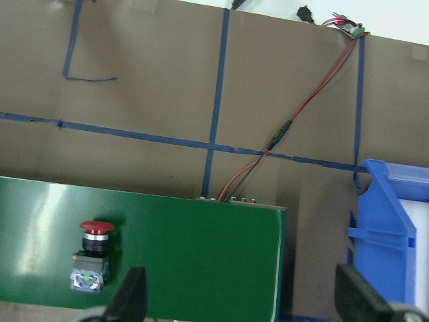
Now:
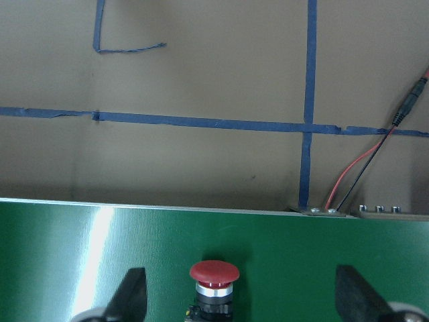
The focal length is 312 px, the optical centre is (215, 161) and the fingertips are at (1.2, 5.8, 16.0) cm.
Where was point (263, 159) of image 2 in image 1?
[178, 165]
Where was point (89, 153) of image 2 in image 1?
[51, 149]
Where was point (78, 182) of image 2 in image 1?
[40, 169]
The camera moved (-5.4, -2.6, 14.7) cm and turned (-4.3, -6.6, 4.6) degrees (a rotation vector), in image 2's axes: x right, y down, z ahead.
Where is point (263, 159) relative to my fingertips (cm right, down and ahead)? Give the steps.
Match in image 1: (178, 165)
Lens distortion: small
With the camera's turn undone = (178, 165) rotated by (4.3, 6.6, -4.6) degrees = (214, 143)
Parallax in x = 214 - 263 = -49 px
Pixels from centre = 214 - 215 = -1 px
Depth = (focal length * move right - pixels from centre * move ahead) / parallax = (312 * (-5.4) - (-1) * 14.7) / (-49) = (-1684.8 - (-14.7)) / (-49) = -1670.1 / (-49) = 34.1 cm
Right of the camera = (x - centre x) * depth / focal length = (263 - 215) * 34.1 / 312 = 5.2 cm
Down from the camera = (y - centre y) * depth / focal length = (159 - 161) * 34.1 / 312 = -0.2 cm
From the fingertips = (right, down, depth) - fingertips = (5.2, -0.2, 34.1) - (1.2, 5.8, 16.0) = (4.0, -6.0, 18.1) cm
Between the fingers? no
